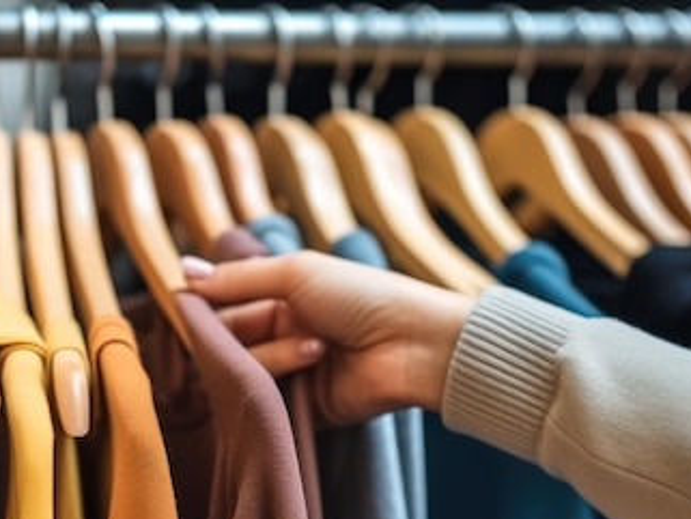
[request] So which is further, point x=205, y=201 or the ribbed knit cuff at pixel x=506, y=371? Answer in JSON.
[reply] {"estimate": "point x=205, y=201"}
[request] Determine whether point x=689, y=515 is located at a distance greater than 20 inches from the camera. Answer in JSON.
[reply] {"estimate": true}
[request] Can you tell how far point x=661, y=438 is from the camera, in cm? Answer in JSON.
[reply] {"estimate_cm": 78.9}
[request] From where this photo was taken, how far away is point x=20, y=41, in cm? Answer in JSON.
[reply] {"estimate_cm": 99.8}
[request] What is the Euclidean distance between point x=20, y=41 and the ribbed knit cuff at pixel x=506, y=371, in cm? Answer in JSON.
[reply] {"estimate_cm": 38.3}
